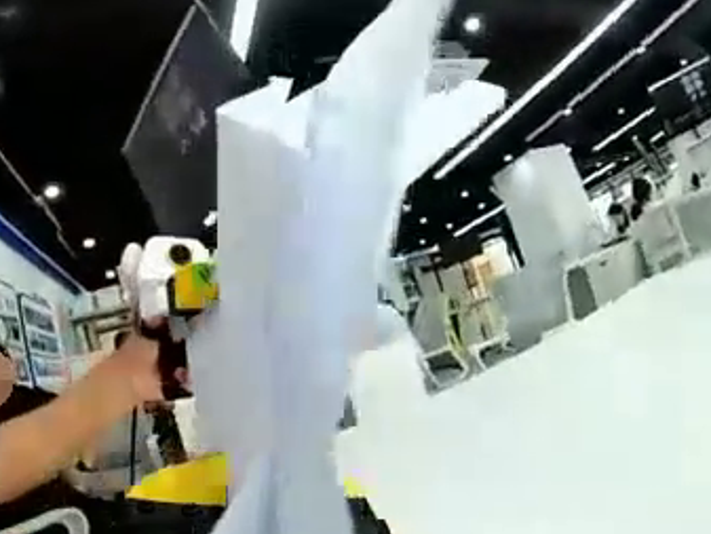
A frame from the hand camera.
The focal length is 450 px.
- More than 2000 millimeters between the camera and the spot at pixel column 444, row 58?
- yes
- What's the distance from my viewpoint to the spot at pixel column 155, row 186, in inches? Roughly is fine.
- Estimated at 43 inches.
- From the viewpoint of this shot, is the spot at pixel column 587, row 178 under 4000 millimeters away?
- no
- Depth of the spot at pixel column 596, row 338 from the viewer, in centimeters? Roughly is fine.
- About 66 centimeters from the camera.
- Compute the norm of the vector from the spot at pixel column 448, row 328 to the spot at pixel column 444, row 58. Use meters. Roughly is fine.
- About 1.99 meters apart.
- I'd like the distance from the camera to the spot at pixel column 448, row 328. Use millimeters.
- Roughly 2916 millimeters from the viewpoint.
